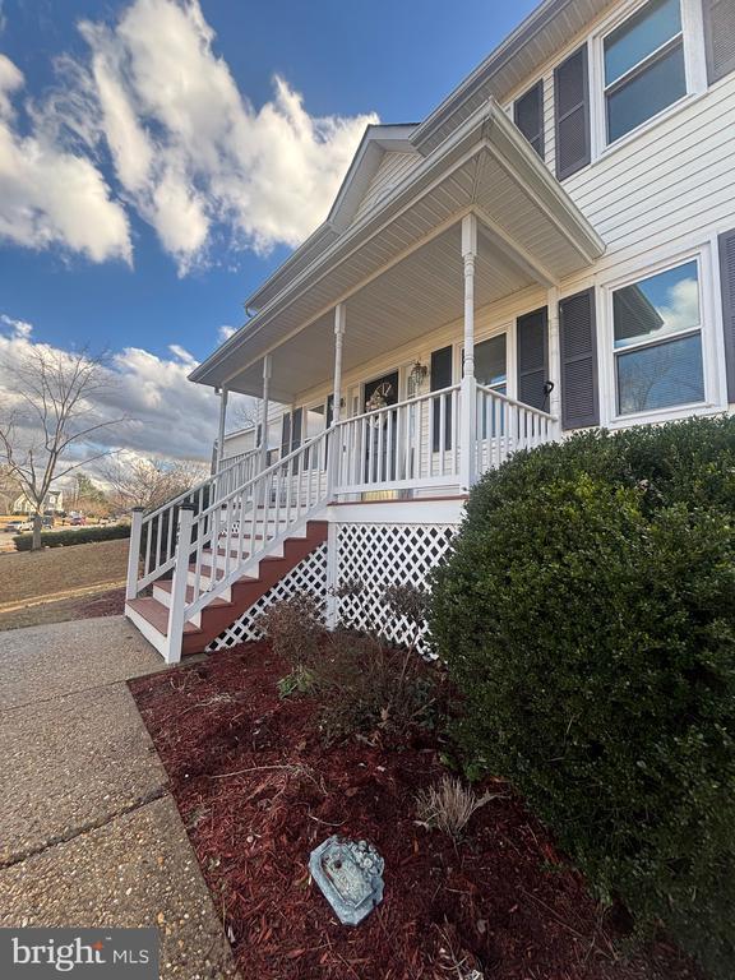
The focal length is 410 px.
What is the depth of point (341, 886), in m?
1.562
